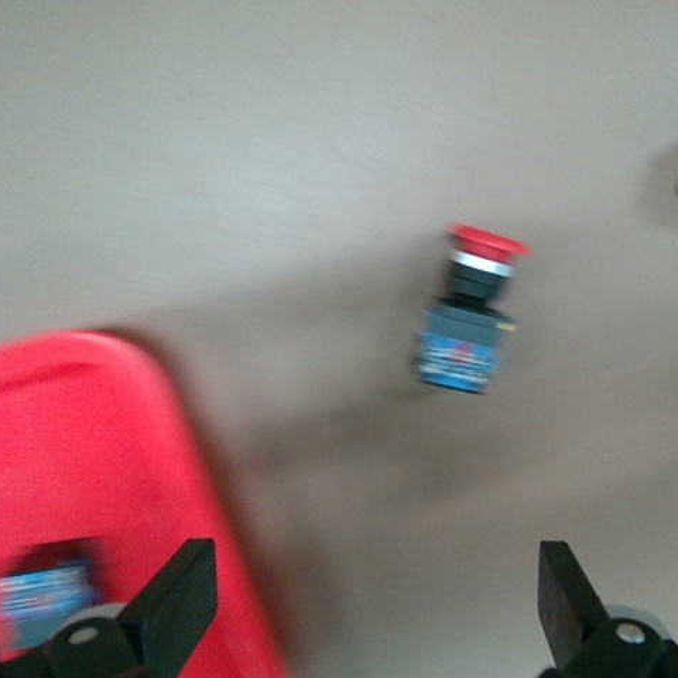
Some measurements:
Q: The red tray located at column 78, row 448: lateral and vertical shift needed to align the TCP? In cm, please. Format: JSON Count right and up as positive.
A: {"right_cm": -15.8, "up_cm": 0.1}
